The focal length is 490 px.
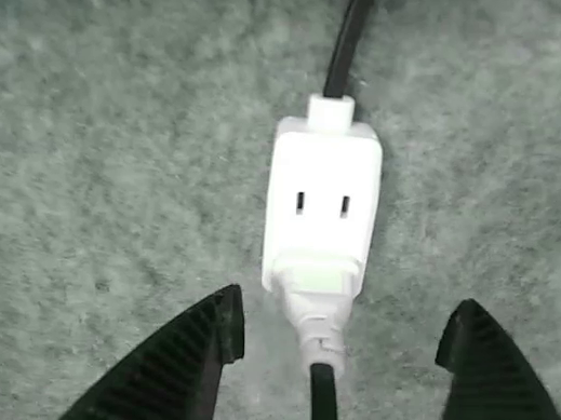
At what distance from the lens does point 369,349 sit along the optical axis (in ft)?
0.579

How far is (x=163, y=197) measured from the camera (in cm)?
15.7

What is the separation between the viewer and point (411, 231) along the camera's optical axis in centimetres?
15.4

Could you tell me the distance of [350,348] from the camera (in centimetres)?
17.7

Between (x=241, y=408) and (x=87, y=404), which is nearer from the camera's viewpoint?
(x=87, y=404)

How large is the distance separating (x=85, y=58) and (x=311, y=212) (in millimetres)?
77

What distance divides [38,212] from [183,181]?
0.171 feet

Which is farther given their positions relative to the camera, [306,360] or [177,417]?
[306,360]

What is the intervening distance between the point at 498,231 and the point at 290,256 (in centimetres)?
6.7

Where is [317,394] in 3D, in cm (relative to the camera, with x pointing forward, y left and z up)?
(9.7, -0.7, -3.7)

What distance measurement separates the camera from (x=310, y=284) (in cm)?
12.4

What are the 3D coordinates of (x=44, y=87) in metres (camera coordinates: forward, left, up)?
(0.145, 0.069, 0.036)

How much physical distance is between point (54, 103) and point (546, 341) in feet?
0.584

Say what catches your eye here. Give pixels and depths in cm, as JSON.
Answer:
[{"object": "white rectangular socket block", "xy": [322, 198], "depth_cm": 13.4}]

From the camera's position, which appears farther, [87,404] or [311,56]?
[311,56]

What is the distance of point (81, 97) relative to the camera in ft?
0.477

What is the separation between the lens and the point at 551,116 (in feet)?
0.438

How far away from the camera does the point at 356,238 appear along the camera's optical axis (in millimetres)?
137
